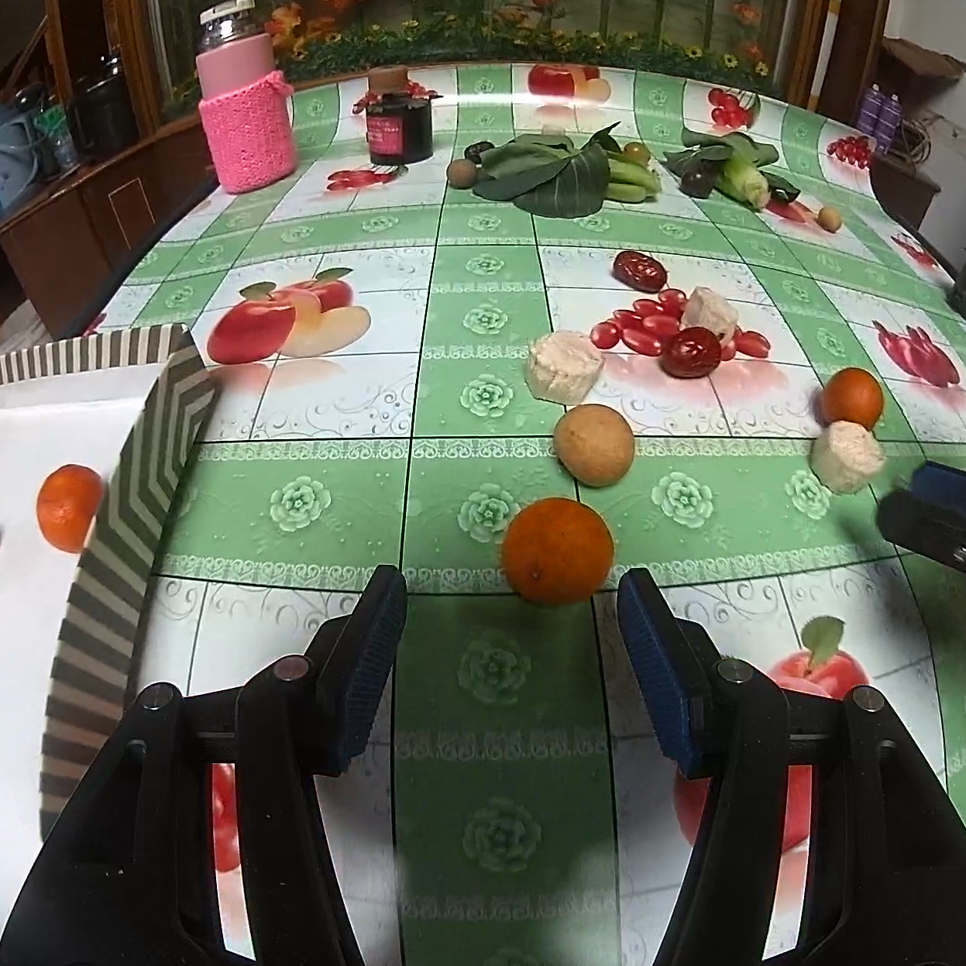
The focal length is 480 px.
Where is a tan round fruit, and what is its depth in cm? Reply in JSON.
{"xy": [594, 445], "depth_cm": 14.9}
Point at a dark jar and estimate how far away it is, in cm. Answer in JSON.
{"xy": [400, 122], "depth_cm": 31.1}
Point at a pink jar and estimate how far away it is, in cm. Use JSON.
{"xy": [247, 126], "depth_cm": 27.6}
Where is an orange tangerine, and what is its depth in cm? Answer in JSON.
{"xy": [557, 550], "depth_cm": 12.3}
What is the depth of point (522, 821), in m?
0.10
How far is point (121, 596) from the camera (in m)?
0.11
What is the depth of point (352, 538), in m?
0.15
